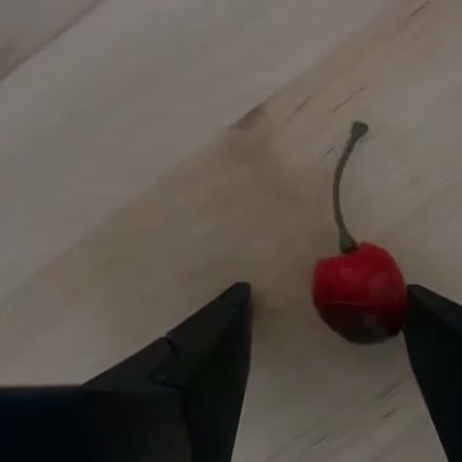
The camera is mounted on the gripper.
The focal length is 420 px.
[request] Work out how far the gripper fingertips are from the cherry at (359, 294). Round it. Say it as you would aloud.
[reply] one centimetre
